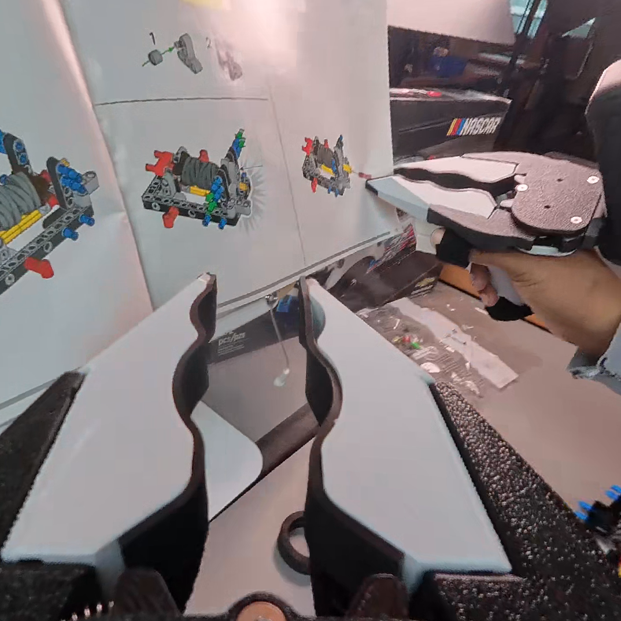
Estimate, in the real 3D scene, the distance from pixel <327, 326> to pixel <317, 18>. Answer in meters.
0.318
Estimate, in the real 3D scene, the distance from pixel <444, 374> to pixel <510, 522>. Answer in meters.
0.482
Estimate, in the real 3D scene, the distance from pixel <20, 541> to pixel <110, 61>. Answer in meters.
0.216
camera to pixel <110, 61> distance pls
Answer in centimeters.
20.9
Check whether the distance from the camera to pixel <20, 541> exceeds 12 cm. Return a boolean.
False
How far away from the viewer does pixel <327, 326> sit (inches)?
4.4
